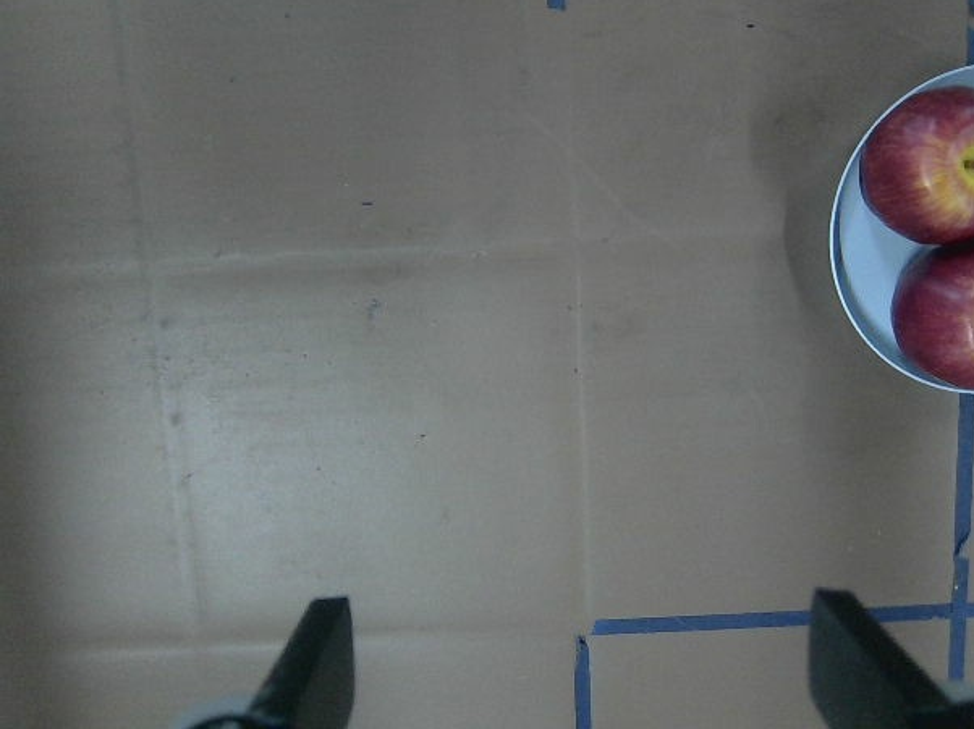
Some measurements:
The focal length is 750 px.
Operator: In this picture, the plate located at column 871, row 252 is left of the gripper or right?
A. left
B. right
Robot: B.
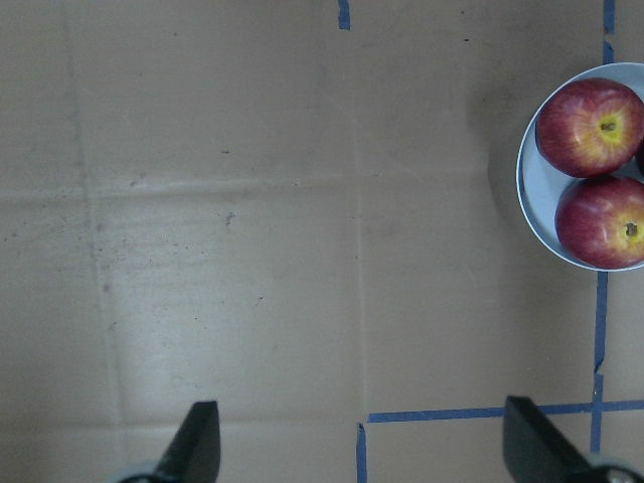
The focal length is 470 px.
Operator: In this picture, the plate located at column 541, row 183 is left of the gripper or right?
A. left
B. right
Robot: B.
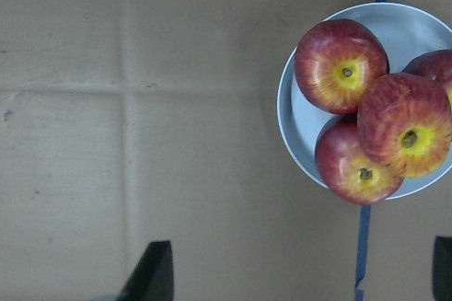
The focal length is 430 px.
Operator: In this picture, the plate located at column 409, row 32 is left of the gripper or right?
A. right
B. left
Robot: A.
